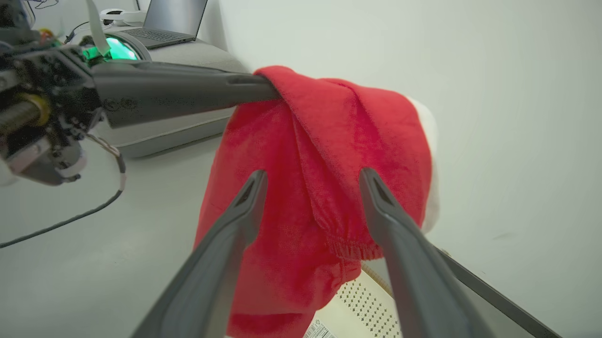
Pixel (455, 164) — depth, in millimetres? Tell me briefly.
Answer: Depth: 470 millimeters.
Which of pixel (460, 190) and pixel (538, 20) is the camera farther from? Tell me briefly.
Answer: It's pixel (460, 190).
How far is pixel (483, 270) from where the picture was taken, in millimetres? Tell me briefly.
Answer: It's about 482 millimeters away.
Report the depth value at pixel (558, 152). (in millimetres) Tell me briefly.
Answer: Pixel (558, 152) sits about 342 millimeters away.
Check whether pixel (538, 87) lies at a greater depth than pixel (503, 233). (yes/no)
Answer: no
